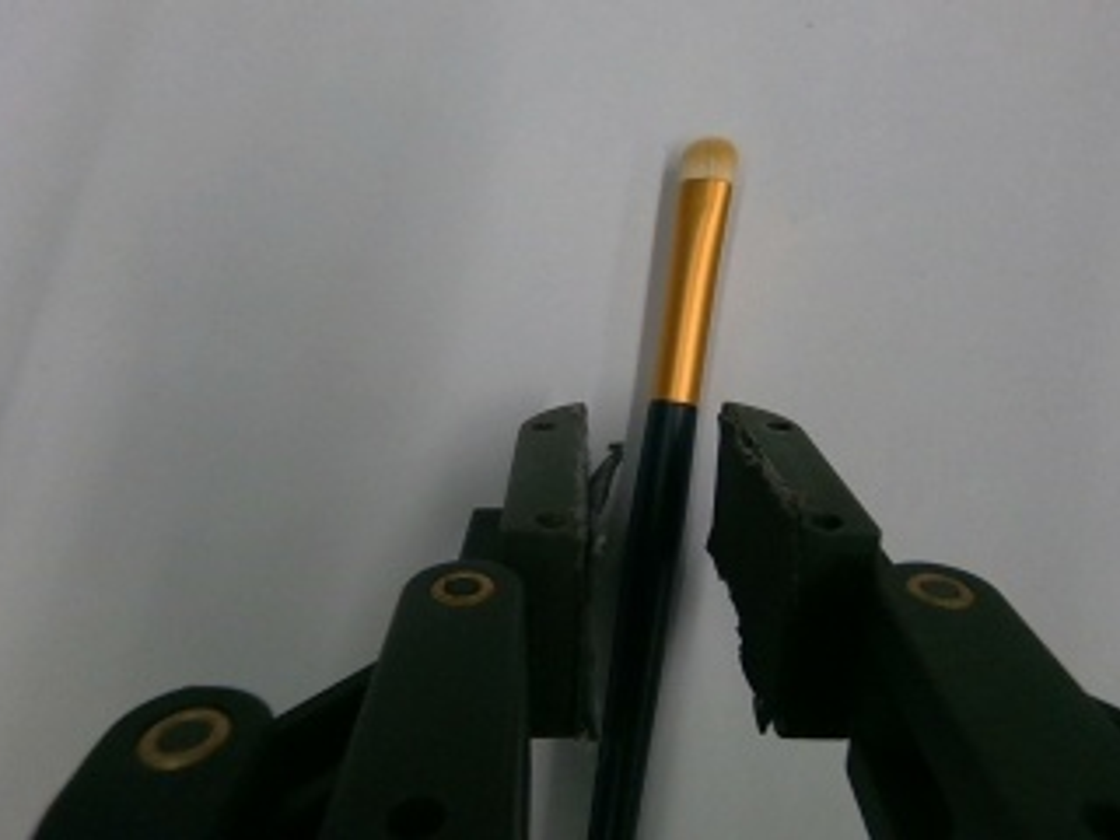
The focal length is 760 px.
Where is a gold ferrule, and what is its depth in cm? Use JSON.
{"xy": [705, 194], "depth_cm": 12.3}
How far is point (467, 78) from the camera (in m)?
0.126
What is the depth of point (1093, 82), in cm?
13.5
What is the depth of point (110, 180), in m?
0.119
